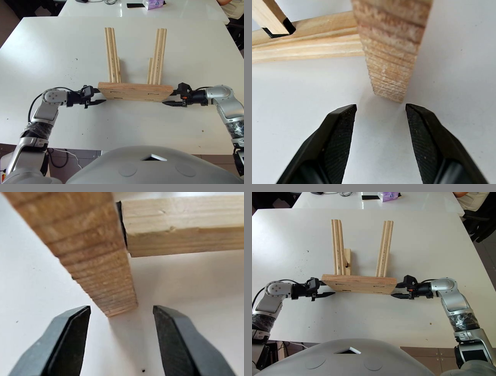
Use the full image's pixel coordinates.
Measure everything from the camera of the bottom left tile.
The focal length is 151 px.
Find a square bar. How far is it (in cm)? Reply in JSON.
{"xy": [194, 225], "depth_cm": 9.4}
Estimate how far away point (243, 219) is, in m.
0.097
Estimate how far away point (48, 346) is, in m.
0.060
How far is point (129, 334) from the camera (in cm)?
11.3
